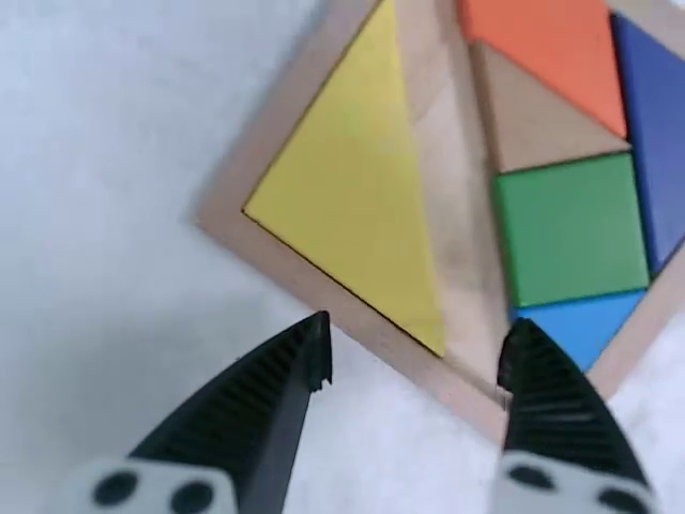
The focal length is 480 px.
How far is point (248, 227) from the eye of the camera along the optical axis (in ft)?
0.469

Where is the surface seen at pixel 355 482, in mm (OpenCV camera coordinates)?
(1, 71, 153)

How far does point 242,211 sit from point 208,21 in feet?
0.183

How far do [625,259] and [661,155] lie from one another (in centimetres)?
3.0

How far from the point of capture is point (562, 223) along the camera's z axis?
0.451 ft

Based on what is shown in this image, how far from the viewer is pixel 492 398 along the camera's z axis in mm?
147

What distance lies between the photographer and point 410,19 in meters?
0.137

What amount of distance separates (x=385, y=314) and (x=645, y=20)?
0.360ft

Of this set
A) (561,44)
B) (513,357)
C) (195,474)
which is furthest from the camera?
(561,44)

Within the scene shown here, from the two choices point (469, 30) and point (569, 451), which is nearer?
point (569, 451)

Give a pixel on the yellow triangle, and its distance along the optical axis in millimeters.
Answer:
(353,181), 142 millimeters

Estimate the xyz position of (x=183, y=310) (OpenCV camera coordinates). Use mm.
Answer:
(-53, 16, 149)

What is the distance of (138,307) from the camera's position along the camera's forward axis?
0.490ft

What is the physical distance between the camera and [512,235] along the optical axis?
0.454 ft

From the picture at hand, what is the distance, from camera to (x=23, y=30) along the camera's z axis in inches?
5.62

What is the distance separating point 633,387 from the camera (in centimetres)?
14.6

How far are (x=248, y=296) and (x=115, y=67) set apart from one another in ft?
0.256

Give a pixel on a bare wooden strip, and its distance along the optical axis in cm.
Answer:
(454, 237), 14.4 cm

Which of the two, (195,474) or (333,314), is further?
(333,314)
